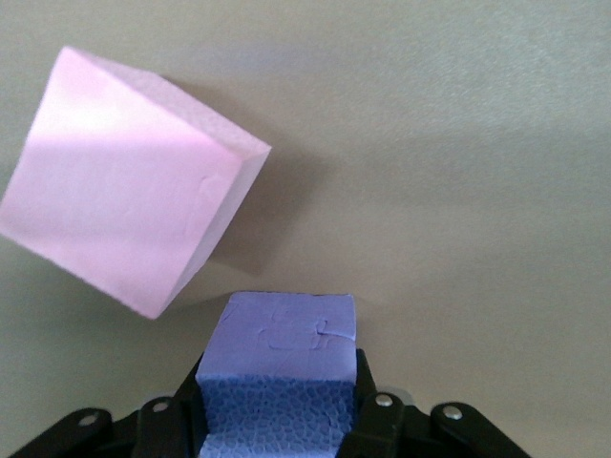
> what depth is the point at (507,174) at
Use m. Format: JSON
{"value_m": 0.162}
> Figure out whether the purple block seen at (282,363) or the point at (523,351) is nearer the camera. Format: JSON
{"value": "purple block seen at (282,363)"}
> What's the straight distance from the point at (523,351) over to the purple block seen at (282,363)? Use m. Format: JSON
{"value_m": 0.132}
> The point at (399,84) and the point at (507,425): which one is nearer to the camera? Format: JSON
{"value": "point at (399,84)"}
> What's the length of the vector from the point at (233,96) to the point at (507,174)? Use m. Format: JSON
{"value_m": 0.124}
